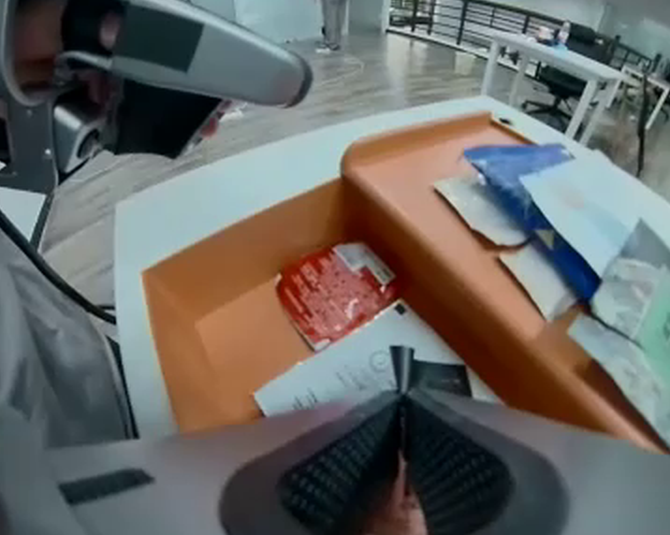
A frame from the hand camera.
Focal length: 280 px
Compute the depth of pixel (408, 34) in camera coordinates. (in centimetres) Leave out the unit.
438.7
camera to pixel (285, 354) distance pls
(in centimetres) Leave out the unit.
16.2
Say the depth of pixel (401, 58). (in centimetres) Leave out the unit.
327.2
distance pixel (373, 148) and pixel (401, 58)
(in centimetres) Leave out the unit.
427.2
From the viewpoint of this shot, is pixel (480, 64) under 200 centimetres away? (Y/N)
N
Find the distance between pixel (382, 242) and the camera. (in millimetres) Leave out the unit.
161
